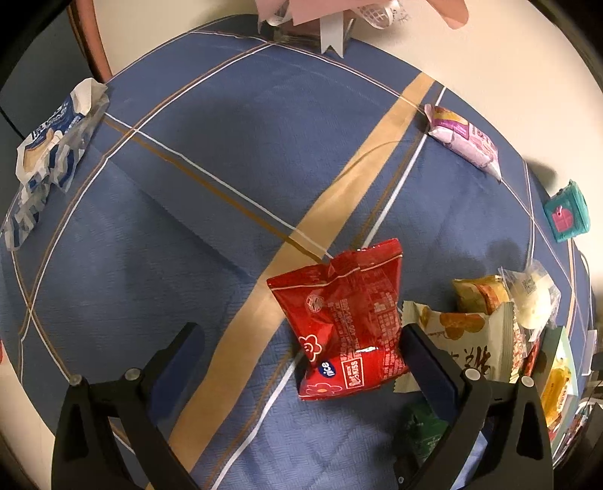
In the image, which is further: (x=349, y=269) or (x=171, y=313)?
(x=171, y=313)

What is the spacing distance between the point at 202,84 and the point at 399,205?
240 mm

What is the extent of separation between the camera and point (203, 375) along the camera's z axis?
0.122 meters

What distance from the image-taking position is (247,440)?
113mm

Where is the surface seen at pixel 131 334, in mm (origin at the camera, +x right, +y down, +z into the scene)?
(-115, 52, 120)

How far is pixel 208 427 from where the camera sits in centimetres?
11.2

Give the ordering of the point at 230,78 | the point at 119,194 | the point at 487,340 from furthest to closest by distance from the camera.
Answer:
the point at 230,78 → the point at 119,194 → the point at 487,340

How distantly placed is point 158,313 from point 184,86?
240mm

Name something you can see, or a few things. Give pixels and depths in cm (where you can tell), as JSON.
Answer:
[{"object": "blue checked tablecloth", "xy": [170, 234], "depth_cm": 14.1}, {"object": "blue-white bag", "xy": [53, 151]}, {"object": "red snack packet", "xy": [347, 320], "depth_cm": 10.3}]

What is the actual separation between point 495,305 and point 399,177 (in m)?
0.127

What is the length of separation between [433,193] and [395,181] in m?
0.040

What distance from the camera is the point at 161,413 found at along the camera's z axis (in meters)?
0.056

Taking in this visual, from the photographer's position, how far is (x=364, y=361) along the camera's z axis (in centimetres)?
10.0

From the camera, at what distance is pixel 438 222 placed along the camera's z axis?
0.553 feet

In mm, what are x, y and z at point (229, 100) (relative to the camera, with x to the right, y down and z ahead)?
(-69, -154, 179)

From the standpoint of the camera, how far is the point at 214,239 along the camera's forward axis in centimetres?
14.4

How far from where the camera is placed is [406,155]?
183 mm

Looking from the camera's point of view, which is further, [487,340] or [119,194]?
[119,194]
